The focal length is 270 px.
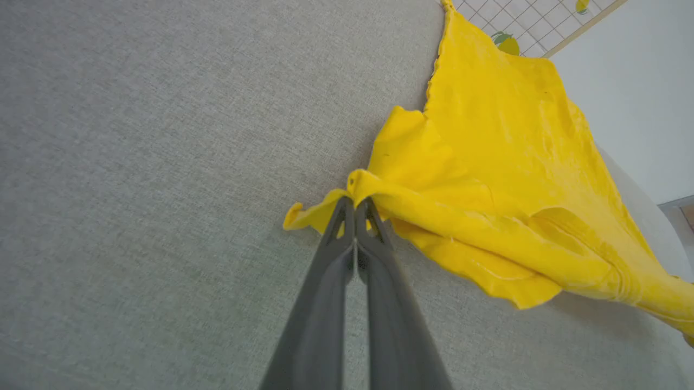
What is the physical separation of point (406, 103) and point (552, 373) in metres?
0.247

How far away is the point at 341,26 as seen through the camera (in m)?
0.222

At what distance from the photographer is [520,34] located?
2.506 feet

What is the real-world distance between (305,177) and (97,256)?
107mm

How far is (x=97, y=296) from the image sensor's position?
4.39 inches

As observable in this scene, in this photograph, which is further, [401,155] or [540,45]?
[540,45]

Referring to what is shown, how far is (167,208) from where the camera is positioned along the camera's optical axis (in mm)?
130

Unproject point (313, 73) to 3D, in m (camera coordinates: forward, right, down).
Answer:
(0.190, -0.024, -0.080)

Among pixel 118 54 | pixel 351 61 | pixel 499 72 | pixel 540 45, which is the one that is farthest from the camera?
pixel 540 45

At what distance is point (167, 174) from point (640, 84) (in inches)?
46.34

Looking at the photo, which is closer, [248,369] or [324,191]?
[248,369]

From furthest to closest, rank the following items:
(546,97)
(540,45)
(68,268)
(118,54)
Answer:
(540,45), (546,97), (118,54), (68,268)

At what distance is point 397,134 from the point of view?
0.187 metres

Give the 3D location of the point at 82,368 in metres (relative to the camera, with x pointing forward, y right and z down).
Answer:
(0.104, -0.113, 0.079)

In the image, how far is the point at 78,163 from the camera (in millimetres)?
119

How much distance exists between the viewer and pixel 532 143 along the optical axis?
0.289 metres

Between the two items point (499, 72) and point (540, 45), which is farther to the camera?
point (540, 45)

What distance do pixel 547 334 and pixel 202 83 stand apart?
0.316 meters

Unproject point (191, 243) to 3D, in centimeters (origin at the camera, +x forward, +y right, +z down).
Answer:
(13.0, -7.7, 2.9)

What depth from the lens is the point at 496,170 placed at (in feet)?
0.776

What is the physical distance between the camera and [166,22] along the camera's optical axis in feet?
0.523

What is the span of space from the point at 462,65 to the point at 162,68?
0.909 feet
